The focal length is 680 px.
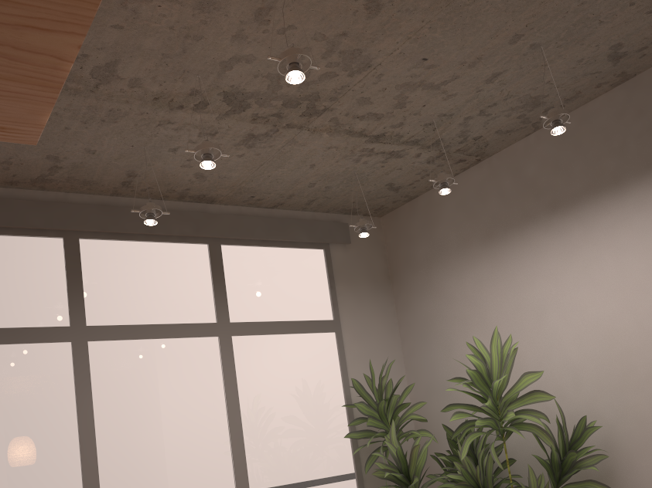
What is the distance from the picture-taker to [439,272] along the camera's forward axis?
5.39 metres

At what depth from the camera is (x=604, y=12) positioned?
11.3 feet

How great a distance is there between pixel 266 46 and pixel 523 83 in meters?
1.56

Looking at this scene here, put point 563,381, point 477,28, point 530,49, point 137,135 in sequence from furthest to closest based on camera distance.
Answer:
point 563,381, point 137,135, point 530,49, point 477,28

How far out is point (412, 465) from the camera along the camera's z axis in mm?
4347

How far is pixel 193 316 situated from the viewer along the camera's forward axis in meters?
4.77

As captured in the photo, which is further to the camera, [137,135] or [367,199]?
[367,199]

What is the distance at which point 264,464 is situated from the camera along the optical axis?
4700 mm

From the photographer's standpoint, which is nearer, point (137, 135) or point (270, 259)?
point (137, 135)

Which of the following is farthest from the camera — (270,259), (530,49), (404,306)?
(404,306)

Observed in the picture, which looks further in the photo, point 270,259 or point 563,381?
point 270,259

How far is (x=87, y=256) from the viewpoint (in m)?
4.49

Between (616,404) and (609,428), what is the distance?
6.0 inches

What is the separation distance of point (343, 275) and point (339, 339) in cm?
55

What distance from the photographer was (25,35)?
1680 mm

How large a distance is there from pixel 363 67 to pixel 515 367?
2357mm

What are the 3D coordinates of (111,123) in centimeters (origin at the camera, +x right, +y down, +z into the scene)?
(-116, -64, 377)

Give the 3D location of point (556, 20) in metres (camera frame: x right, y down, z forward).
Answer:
(1.10, -1.06, 3.45)

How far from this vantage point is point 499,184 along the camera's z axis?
4943 millimetres

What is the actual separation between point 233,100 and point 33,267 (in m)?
1.72

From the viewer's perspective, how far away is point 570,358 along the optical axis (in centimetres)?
435

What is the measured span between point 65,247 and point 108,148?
0.81m

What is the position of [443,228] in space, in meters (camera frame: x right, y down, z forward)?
(0.91, -0.12, 5.38)
